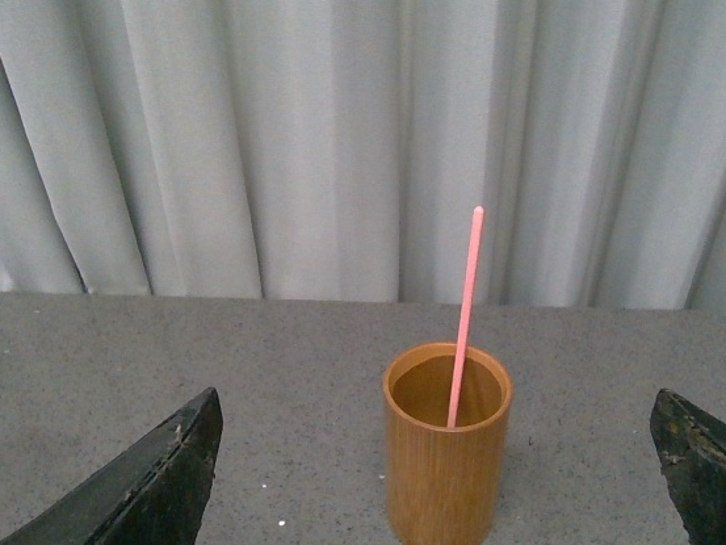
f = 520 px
The range from the camera to pixel (381, 445) is 44.8 cm.
Of pixel (66, 327) and pixel (717, 528), the lower depth value goes to pixel (717, 528).
The distance from pixel (235, 407) to pixel (717, 528) is 45.9 cm.
The photo places pixel (373, 304) at a depth of 64.1 cm.
The photo places pixel (637, 116) at a depth of 56.5 cm.
Pixel (235, 407) appears at a camera distance of 49.4 cm.
